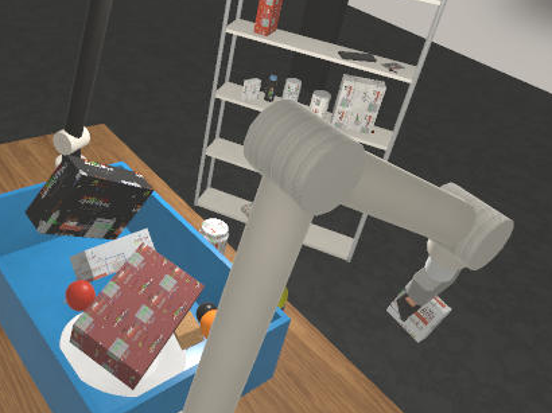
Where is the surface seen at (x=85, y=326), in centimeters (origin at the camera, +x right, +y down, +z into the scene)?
(-32.3, 20.5, 95.5)

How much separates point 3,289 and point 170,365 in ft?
1.147

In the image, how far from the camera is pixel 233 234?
2656 millimetres

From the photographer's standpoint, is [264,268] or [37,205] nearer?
[264,268]

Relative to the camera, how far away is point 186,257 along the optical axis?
4.186ft

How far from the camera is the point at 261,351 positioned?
1.082 meters

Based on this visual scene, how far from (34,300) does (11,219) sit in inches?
7.58

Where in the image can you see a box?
(88,199)

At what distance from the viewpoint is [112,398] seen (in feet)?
3.467

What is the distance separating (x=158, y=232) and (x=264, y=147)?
0.819m

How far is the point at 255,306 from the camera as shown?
651mm

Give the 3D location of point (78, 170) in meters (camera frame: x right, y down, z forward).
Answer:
(-0.366, -0.066, 1.030)

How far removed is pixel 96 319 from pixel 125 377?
0.116 metres

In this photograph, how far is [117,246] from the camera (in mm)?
1229

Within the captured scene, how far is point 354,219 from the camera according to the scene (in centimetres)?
296.1

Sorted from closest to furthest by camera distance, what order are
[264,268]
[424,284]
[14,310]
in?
[264,268], [424,284], [14,310]

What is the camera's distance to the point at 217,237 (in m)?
1.338

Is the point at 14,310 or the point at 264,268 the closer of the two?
the point at 264,268
